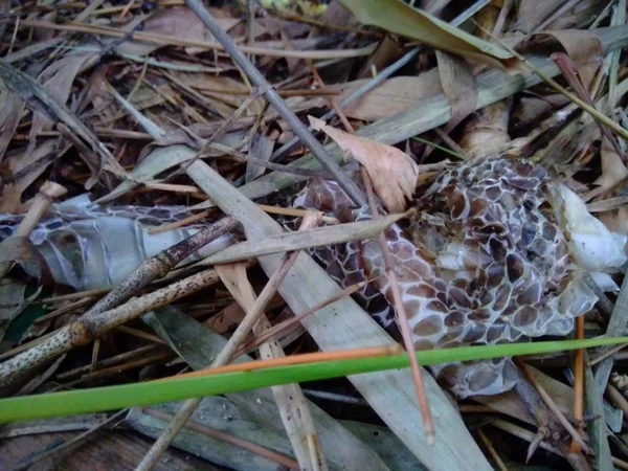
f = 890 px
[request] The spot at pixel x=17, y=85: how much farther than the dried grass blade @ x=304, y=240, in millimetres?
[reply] by 79 mm
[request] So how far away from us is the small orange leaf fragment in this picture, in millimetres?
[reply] Around 299 mm.
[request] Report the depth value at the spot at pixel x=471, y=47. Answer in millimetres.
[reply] Estimated at 331 mm.
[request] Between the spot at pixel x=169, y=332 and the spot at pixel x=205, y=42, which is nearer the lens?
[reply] Going with the spot at pixel x=169, y=332.
